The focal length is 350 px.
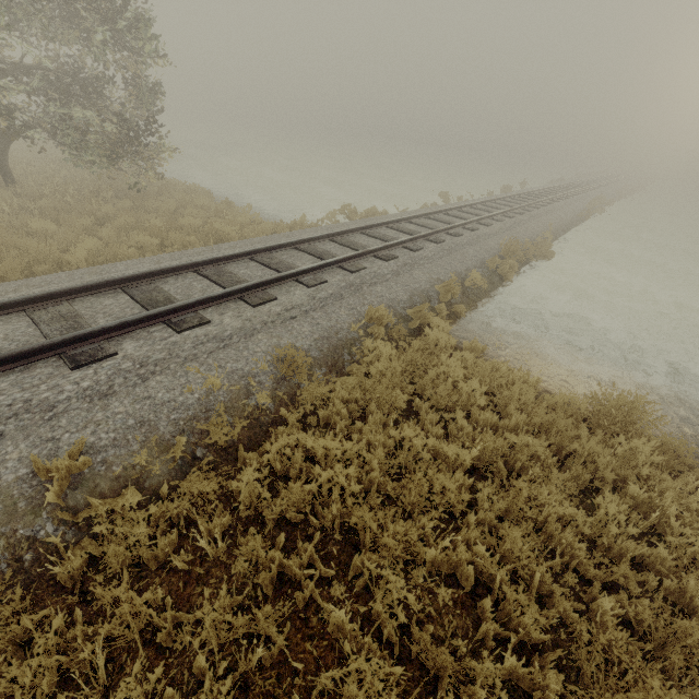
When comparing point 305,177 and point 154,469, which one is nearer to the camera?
point 154,469

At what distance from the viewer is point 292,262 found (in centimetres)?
837

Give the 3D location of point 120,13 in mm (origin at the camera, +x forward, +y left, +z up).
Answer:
(9742, 6378, 9362)

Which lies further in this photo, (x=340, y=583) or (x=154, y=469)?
(x=154, y=469)

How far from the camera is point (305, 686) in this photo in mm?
2779

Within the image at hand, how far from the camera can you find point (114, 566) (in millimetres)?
3152

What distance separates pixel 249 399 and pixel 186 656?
2674mm

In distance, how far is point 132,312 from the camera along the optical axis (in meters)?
5.75

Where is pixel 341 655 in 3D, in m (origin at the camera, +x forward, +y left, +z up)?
(2.96, 0.07, -2.60)

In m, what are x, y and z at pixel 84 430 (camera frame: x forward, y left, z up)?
(3.90, 2.96, -0.91)

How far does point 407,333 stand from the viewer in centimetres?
675

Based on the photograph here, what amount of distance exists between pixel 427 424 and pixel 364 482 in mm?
1378

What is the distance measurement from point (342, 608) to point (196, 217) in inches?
463

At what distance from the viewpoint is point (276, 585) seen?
334 centimetres

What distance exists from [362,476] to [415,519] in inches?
30.6

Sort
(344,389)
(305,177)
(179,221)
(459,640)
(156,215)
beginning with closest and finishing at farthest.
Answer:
1. (459,640)
2. (344,389)
3. (179,221)
4. (156,215)
5. (305,177)

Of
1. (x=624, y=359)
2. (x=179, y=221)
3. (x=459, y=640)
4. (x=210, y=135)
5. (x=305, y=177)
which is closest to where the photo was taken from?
(x=459, y=640)

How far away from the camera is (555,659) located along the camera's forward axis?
3105 millimetres

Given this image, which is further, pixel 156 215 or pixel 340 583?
pixel 156 215

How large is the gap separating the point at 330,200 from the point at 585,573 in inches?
757

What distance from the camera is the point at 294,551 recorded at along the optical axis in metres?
3.62

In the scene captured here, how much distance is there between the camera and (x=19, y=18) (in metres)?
9.98
